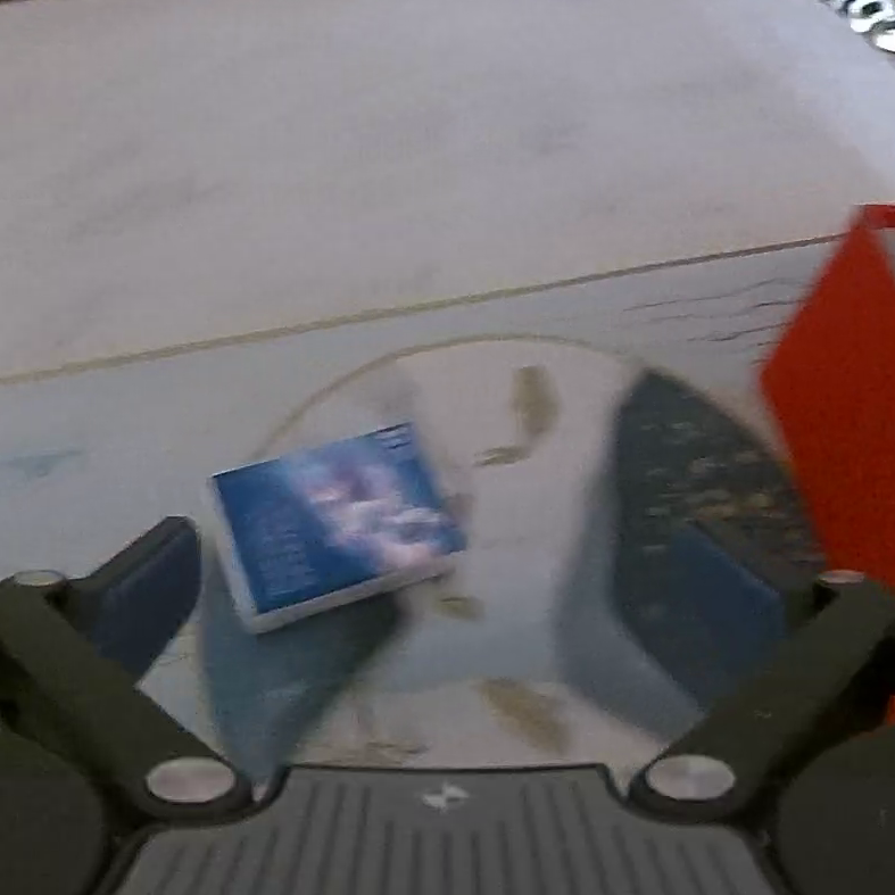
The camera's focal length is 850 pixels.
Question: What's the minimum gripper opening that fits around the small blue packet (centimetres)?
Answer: Roughly 5.4 cm.

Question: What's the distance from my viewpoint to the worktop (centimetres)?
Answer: Looks like 41.2 cm.

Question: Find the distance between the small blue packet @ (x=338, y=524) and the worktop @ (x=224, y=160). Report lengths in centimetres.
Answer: Estimated: 21.8 cm.

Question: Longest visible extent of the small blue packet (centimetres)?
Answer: That's around 7.7 cm.

